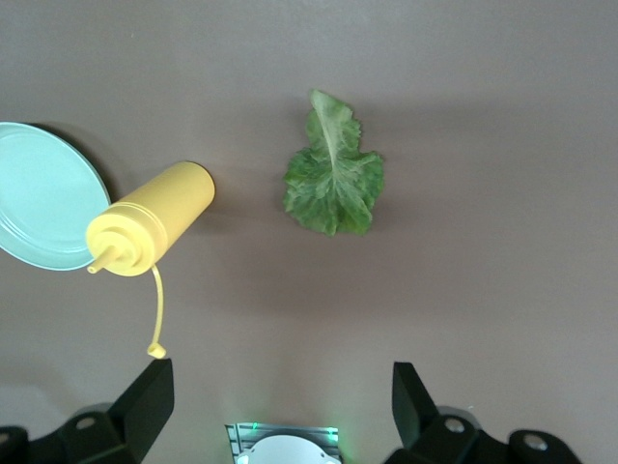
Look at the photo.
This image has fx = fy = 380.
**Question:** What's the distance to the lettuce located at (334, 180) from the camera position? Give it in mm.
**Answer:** About 428 mm

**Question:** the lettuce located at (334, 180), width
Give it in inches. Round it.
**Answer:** About 4 in

